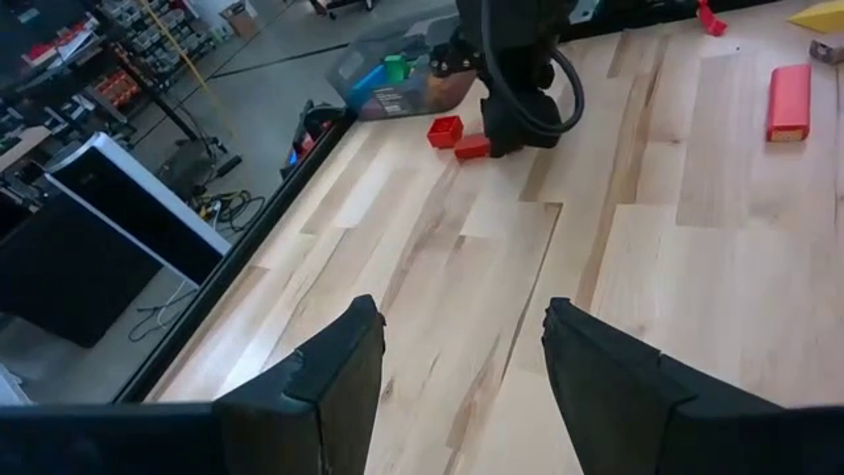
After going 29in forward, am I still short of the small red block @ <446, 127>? no
